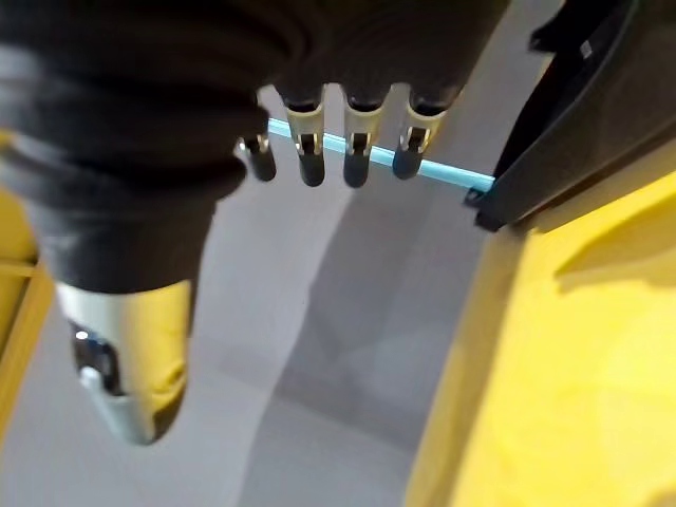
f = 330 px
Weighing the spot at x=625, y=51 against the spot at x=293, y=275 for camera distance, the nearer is the spot at x=625, y=51.
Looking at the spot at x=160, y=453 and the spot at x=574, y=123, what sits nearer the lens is the spot at x=574, y=123.
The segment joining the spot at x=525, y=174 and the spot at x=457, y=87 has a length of 4.9 inches.
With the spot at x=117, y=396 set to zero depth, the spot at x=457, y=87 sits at 1.1 inches.
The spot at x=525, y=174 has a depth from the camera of 7.6 inches.
